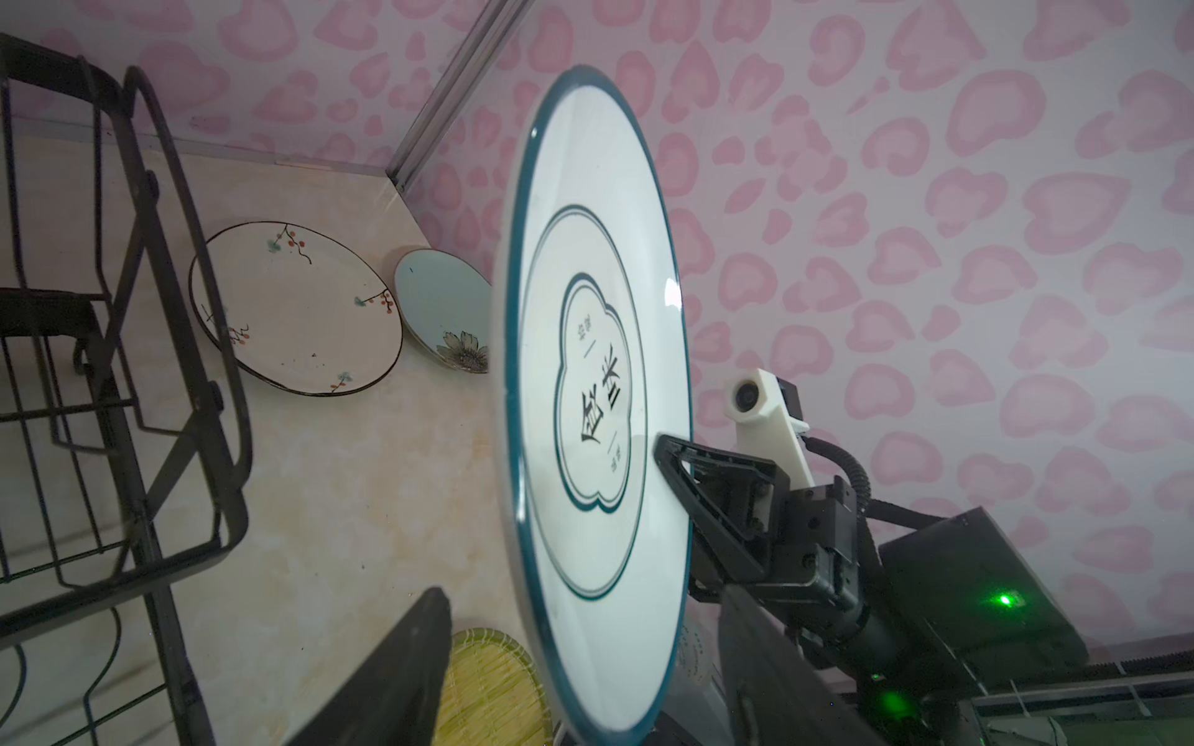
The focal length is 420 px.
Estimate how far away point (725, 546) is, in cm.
21.7
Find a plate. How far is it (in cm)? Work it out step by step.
Location: (308, 301)
Opposite edges: (289, 223), (331, 395)
Apparent size = √((331 - 289)² + (395 - 223)²) = 177 px
True size ≈ 19.6 cm
Distance = focal length × true size / apparent size = 420 × 19.6 / 177 = 46.5 cm
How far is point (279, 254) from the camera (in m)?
0.46
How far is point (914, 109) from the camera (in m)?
0.43
